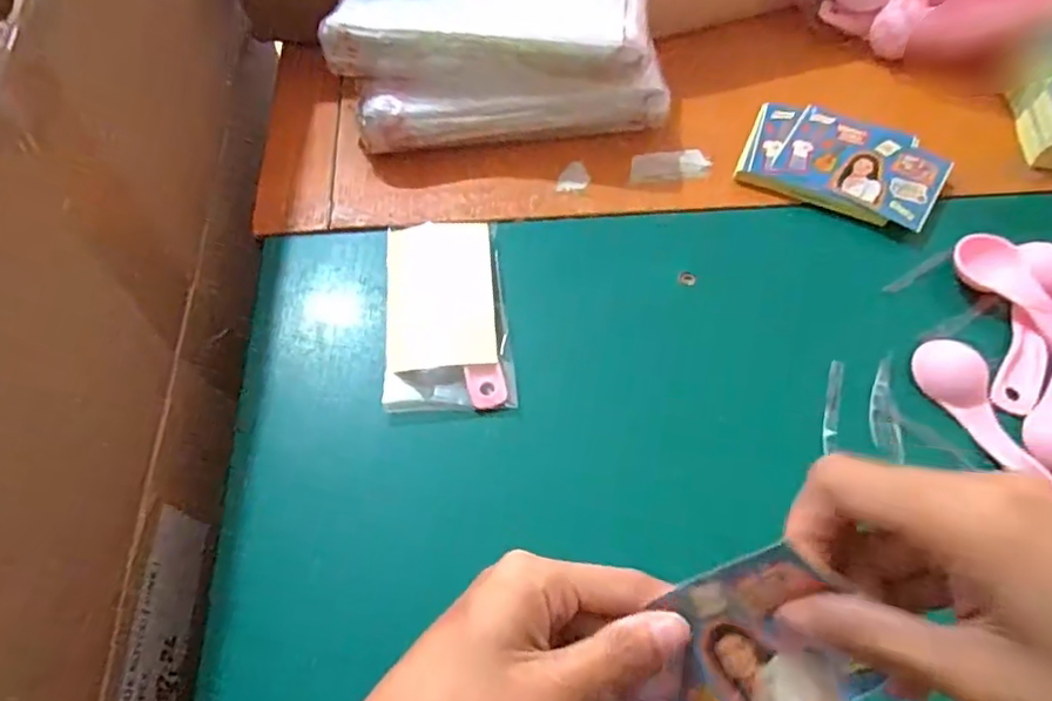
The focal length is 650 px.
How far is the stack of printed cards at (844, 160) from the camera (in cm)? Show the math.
Edge pixels: (748, 135), (940, 195)
Actual span: about 12.6 cm
Span in the image = sqrt((940 - 748)^2 + (195 - 135)^2) = 201 px
Depth = focal length * actual span / span in the image = 650 * 12.6 / 201 = 40.7 cm
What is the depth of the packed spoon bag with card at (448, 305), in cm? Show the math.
Edge pixels: (448, 222), (448, 410)
Actual span: about 10.7 cm
Span in the image = 410 - 222 = 188 px
Depth = focal length * actual span / span in the image = 650 * 10.7 / 188 = 37.0 cm
